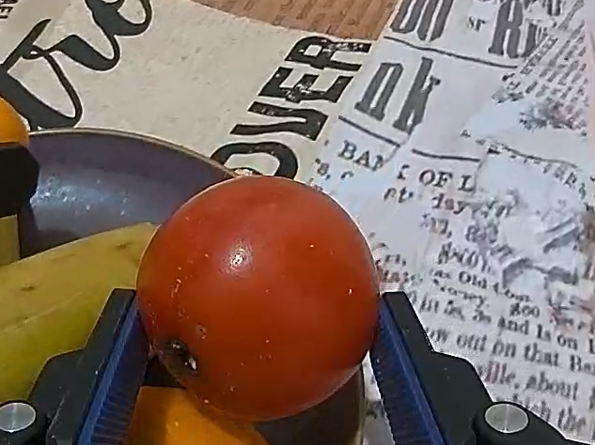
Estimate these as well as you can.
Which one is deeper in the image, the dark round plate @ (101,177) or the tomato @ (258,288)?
The dark round plate
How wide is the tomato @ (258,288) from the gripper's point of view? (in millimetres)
45 millimetres
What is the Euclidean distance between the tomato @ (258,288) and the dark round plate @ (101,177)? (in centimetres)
12.6 centimetres
